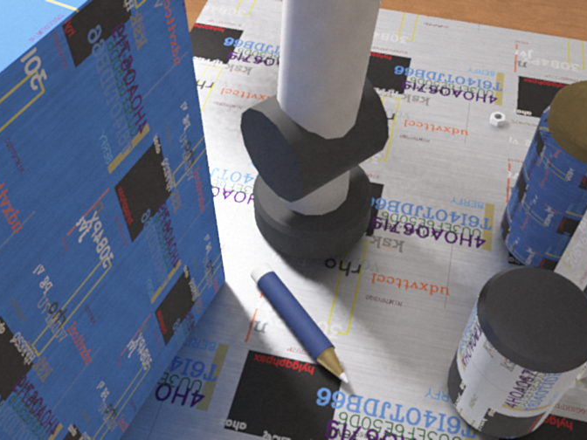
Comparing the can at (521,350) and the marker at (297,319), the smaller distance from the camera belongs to the can.
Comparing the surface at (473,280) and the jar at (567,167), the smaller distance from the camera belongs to the jar at (567,167).
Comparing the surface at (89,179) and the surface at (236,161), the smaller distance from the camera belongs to the surface at (89,179).
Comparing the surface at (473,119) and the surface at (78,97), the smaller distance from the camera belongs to the surface at (78,97).
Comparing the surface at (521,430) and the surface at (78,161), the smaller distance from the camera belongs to the surface at (78,161).
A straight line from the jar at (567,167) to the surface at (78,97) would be 322mm long.
